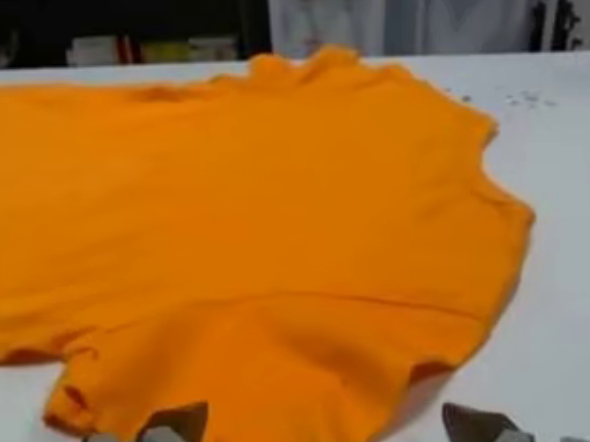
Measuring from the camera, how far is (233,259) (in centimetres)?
34.1

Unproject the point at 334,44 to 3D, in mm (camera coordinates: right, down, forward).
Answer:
(106, -474, 1700)

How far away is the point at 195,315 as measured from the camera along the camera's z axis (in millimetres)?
283

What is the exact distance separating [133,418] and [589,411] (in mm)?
177

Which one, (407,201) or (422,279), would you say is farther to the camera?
(407,201)

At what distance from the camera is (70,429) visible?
236 millimetres

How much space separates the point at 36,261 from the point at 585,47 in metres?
2.02

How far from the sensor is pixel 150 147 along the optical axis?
0.50 metres

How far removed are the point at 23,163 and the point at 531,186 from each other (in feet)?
1.24

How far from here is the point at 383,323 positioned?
0.27 meters

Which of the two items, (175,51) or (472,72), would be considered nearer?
(472,72)

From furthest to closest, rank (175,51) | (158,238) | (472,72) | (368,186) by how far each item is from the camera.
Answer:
1. (175,51)
2. (472,72)
3. (368,186)
4. (158,238)

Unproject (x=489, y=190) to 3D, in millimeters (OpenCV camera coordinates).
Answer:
(122, -19, 386)

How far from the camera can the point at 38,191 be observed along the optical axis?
1.435 ft

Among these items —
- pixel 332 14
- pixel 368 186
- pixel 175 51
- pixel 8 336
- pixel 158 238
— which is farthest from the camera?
pixel 175 51

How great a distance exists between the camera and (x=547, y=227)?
35.5 centimetres

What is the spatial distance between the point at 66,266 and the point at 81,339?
0.243 ft

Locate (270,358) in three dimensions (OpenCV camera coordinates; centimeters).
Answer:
(-1.1, 5.9, 26.0)

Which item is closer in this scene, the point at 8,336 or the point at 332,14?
the point at 8,336

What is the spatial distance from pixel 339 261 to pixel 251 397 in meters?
0.11

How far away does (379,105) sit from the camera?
54.6 cm

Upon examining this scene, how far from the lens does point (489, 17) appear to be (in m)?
1.97

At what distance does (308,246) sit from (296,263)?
1.9 centimetres
